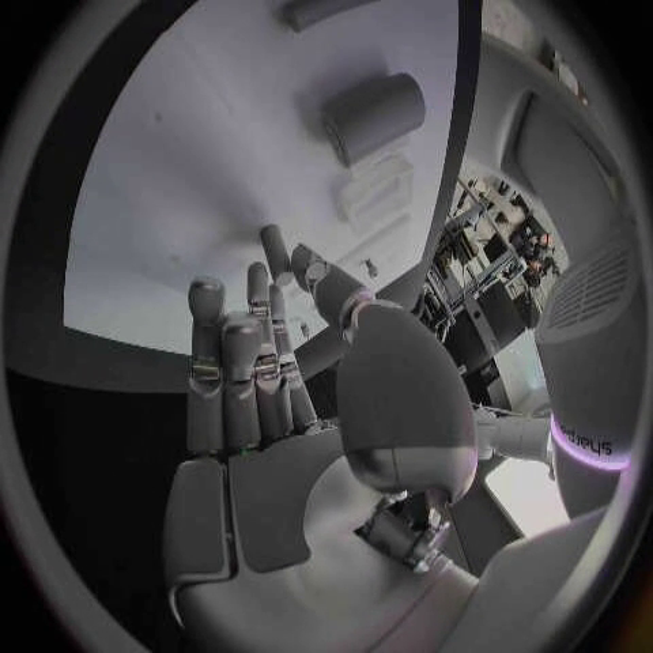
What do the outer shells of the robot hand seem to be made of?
They seem to be made of smooth grey plastic.
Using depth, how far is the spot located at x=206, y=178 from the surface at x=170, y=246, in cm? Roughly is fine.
5
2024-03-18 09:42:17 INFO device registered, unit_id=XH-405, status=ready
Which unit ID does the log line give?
The log line gives the unit ID XH-405.
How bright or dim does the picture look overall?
Fairly dim, with dark edges
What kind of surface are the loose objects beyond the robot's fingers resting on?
They are on a smooth, pale tabletop with a dark edge.
